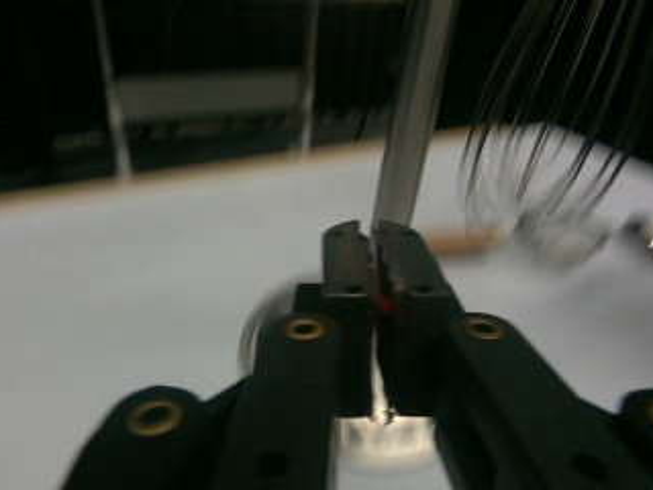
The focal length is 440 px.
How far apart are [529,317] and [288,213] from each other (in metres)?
0.209

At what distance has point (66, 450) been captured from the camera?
0.198 meters

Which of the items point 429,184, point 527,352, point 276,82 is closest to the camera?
point 527,352

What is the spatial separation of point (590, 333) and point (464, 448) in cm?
28.0

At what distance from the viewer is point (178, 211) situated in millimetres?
377

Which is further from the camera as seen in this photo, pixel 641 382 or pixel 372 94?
pixel 372 94

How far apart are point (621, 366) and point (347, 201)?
0.250 m

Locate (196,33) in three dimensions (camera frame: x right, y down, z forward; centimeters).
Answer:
(-49.1, -80.0, 167.2)

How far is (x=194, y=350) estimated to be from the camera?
0.253 m

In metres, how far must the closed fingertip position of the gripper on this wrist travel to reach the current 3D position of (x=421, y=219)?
0.306

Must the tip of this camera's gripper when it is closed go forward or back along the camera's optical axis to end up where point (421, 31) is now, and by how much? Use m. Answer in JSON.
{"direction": "forward", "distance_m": 0.061}

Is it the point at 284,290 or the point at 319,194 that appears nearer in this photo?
the point at 284,290

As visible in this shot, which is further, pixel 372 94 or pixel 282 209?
pixel 372 94

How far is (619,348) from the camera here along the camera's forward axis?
289 millimetres

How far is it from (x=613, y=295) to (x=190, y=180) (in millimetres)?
374

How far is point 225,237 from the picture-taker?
35.0cm

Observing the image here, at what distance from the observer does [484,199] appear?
0.457 m

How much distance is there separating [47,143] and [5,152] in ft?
0.775

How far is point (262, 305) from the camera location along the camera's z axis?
285 mm

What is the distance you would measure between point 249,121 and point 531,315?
2.022 metres

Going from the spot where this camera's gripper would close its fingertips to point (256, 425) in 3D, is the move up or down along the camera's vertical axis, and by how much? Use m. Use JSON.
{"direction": "down", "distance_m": 0.020}

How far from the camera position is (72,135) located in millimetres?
1870

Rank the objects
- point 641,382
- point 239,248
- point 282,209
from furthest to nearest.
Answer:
point 282,209 > point 239,248 > point 641,382

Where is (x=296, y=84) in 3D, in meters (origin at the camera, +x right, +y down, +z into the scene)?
(-0.121, -0.652, 1.804)

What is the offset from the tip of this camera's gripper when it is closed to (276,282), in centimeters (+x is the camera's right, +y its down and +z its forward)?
(-4.5, 2.4, 19.9)

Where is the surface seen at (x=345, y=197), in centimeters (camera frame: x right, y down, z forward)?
(1.9, -4.6, 42.9)

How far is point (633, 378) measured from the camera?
0.880 feet
